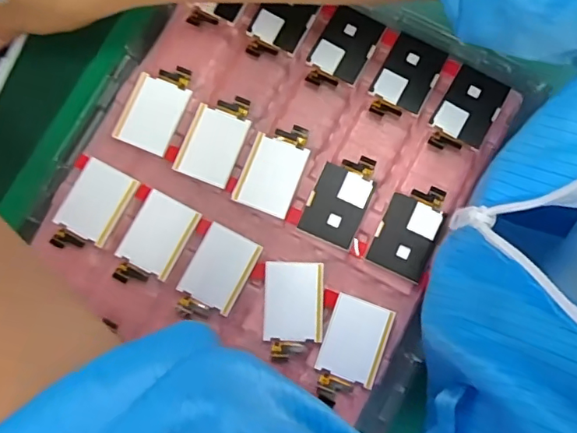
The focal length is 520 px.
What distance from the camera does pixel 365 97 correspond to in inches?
13.15

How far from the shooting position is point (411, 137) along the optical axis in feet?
1.08

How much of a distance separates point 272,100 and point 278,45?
1.44 inches

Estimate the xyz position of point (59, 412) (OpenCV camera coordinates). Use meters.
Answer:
(-0.074, 0.063, 0.167)

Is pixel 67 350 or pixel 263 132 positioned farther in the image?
pixel 263 132

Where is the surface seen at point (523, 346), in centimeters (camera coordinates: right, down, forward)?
(10.0, 5.5, 21.9)

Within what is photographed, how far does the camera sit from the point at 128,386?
17.3cm

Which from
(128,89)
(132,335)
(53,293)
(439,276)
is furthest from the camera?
(128,89)

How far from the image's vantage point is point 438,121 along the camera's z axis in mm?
325

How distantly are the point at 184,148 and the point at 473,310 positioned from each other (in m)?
0.19

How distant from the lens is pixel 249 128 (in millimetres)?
330

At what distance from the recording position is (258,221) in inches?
12.70

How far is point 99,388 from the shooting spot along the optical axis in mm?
172

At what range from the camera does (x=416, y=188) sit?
0.32 meters

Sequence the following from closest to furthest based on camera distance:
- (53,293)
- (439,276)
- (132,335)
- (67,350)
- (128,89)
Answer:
1. (67,350)
2. (53,293)
3. (439,276)
4. (132,335)
5. (128,89)

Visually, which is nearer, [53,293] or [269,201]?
[53,293]

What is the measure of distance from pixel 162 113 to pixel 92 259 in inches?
3.96

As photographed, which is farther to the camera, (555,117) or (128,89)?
(128,89)

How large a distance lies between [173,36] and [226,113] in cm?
6.4

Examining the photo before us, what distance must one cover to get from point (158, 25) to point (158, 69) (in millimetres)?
33

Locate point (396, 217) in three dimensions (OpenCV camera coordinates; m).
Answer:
(0.066, 0.001, 0.315)

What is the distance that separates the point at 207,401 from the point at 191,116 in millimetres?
207

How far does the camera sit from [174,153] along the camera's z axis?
0.33 meters
